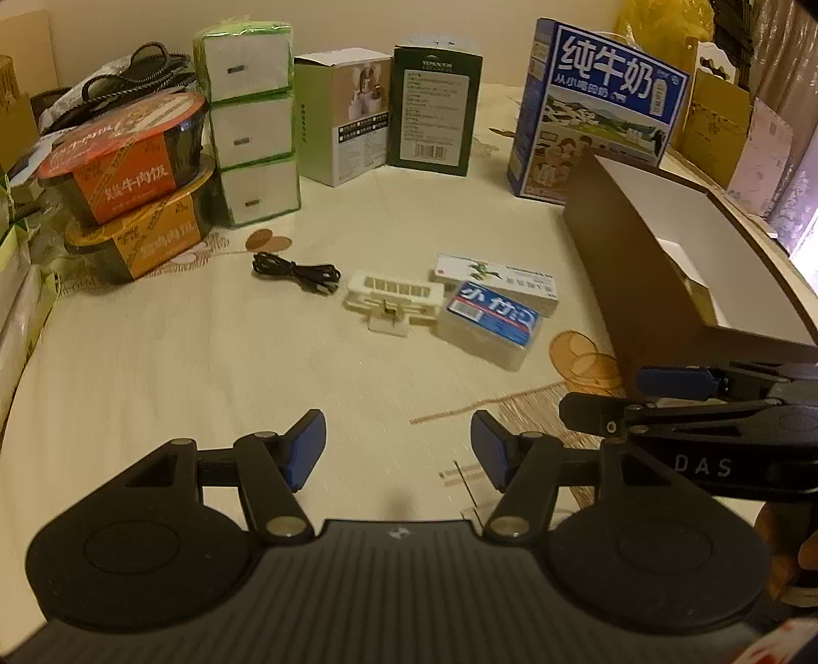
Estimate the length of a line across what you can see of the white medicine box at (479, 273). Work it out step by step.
True size ~ 12.7 cm
Edges: (436, 260), (558, 299)
Apparent size = sqrt((558 - 436)**2 + (299 - 260)**2) = 128 px
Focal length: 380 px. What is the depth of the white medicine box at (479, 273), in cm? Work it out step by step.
Depth = focal length * true size / apparent size = 380 * 12.7 / 128 = 37.7 cm
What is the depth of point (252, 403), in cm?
28.3
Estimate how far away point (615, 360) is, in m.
0.334
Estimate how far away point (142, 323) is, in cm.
33.0
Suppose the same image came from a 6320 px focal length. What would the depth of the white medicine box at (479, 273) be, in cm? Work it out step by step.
Depth = focal length * true size / apparent size = 6320 * 12.7 / 128 = 627.1 cm
